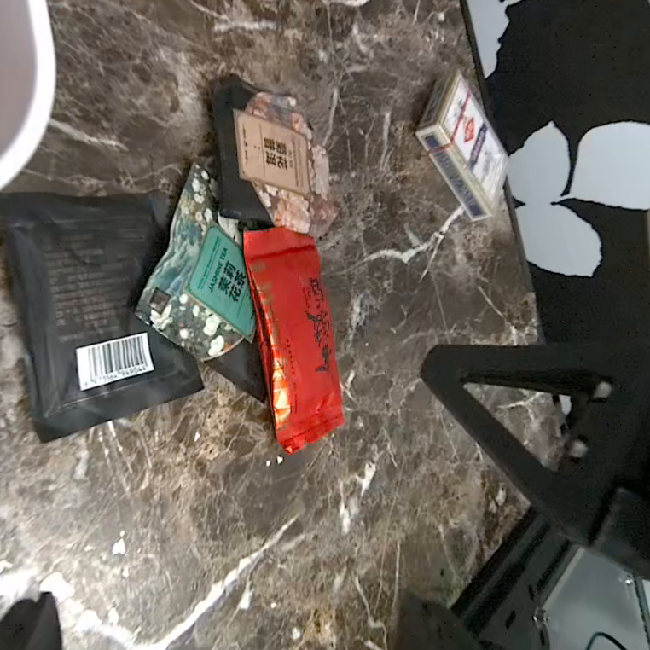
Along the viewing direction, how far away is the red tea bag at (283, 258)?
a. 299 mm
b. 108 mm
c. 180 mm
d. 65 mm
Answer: a.
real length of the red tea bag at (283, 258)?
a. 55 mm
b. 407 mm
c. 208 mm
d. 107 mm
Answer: d.
